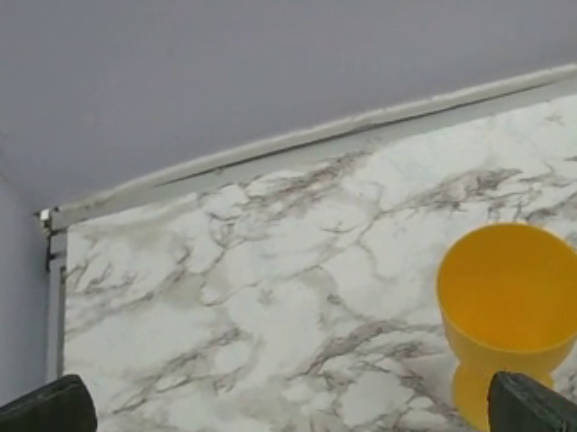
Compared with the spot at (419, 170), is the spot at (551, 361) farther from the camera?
No.
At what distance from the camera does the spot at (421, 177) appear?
It's roughly 63.1cm from the lens.
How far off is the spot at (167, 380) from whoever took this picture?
Close to 57.3cm.
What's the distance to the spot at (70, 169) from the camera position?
I'd estimate 70.6cm.
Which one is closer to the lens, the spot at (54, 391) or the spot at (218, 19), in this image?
That's the spot at (54, 391).
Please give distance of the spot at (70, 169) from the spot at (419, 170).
Around 34.7cm, point to point.
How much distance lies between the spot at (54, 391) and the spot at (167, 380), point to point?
46.2cm or so.
